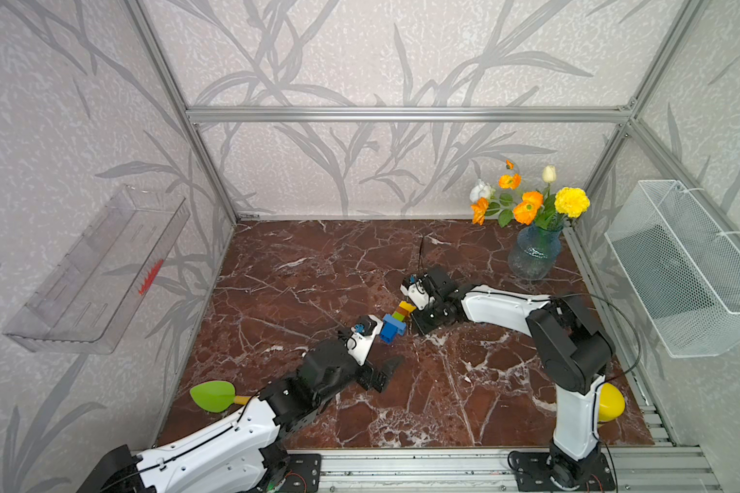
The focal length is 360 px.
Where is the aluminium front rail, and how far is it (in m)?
(370, 474), 0.763 m
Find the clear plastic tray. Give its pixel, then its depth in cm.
(90, 291), 68.6 cm
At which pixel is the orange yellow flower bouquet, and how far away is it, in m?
(547, 209), 0.887 m
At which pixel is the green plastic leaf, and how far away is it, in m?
(216, 396), 0.847 m
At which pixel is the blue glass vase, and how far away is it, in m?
(534, 250), 0.994 m
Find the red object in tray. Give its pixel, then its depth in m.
(155, 270), 0.701 m
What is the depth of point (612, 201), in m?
1.083
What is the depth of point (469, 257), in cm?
112.7
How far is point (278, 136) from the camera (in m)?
1.032
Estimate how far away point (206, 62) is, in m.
0.876
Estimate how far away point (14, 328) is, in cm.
54.1
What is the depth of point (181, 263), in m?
0.988
